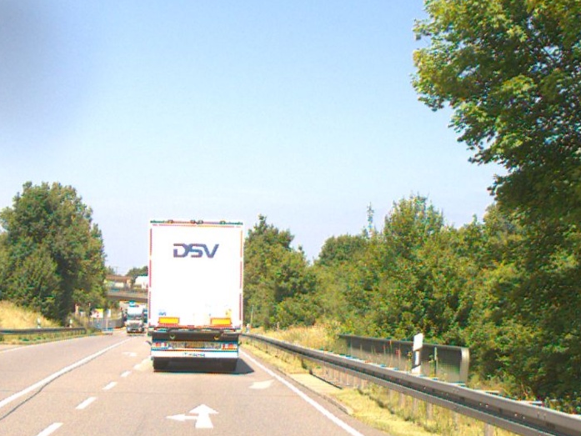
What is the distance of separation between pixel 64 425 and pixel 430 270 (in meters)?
27.6

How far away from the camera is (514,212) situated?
27.2 m

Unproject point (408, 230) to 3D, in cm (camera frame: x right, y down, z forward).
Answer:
(414, 42, 4741)

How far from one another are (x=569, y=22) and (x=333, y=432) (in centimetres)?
720

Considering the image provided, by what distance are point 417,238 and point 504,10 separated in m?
23.4

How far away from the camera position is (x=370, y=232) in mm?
56826

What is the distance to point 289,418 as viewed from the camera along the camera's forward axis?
20.5 meters

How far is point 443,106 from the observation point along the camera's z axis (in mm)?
25805

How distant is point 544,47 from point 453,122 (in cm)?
211

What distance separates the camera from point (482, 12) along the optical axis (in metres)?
22.5

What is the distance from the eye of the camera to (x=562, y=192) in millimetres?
24482

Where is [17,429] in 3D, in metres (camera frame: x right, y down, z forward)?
(-3.51, 2.60, 17.12)

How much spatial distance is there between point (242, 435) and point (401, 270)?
2855 centimetres

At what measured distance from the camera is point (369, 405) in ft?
73.8

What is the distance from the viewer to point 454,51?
2664 centimetres

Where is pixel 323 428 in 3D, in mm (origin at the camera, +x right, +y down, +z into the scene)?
(471, 2799, 18741)

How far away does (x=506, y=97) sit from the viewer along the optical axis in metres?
23.2

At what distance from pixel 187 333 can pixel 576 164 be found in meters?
16.7
